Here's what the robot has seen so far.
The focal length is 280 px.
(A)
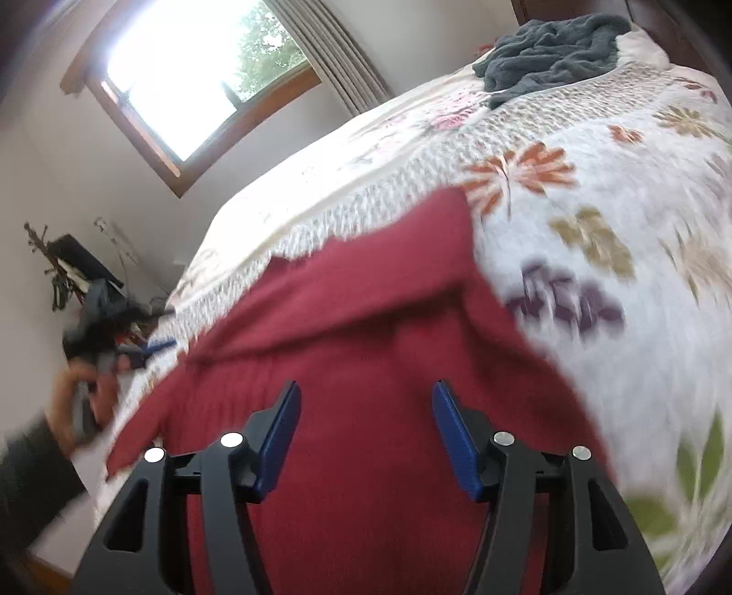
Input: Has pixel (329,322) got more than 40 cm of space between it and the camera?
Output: no
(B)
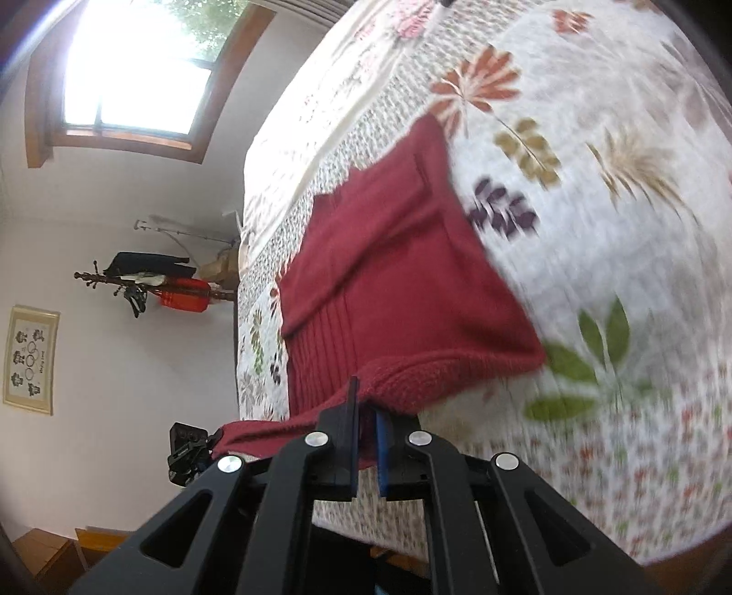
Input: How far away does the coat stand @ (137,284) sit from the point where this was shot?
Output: 166.2 cm
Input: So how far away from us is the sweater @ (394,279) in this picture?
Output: 34.6 cm
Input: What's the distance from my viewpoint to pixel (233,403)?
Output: 228.8 cm
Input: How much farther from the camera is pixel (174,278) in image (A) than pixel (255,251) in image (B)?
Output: 135.6 cm
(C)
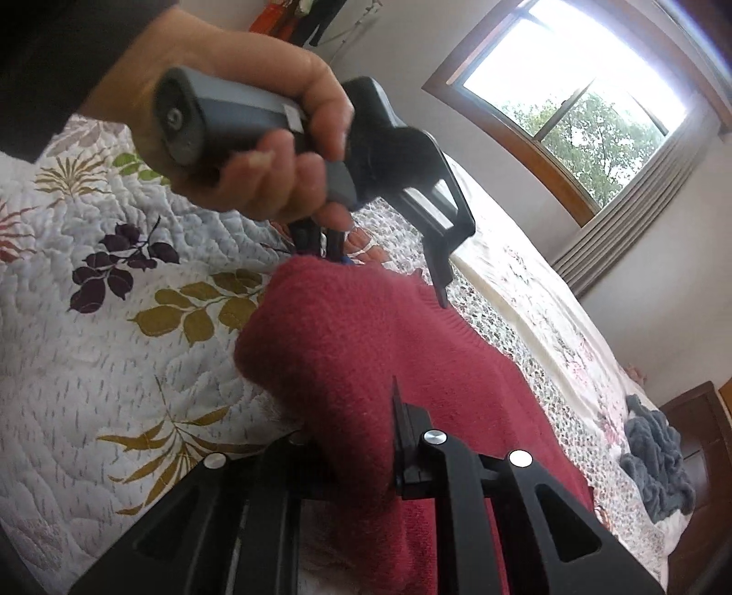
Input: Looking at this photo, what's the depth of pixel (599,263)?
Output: 121.1 cm
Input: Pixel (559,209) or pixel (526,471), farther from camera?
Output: pixel (559,209)
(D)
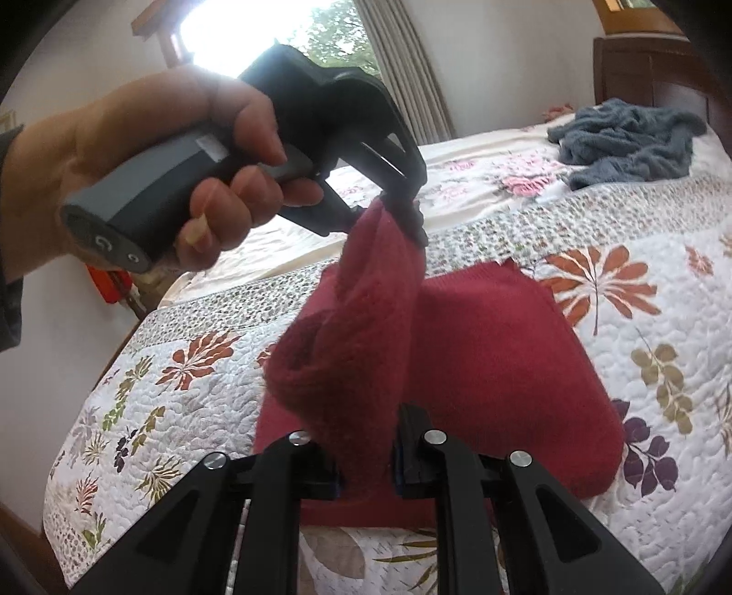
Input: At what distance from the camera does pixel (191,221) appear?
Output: 7.9 cm
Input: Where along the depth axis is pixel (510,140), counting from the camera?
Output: 79.2 cm
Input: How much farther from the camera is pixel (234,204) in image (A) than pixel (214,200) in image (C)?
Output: 108.2 cm
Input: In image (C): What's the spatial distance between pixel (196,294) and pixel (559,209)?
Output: 186.5 cm
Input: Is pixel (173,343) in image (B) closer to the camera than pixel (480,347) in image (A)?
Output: no
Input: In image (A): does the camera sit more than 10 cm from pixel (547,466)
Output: no
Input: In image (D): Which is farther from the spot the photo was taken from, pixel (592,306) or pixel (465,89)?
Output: pixel (465,89)
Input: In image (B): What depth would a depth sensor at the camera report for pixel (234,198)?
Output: 227.6 cm
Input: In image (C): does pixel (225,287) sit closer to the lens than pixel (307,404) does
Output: no
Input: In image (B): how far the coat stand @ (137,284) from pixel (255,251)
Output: 155.5 cm
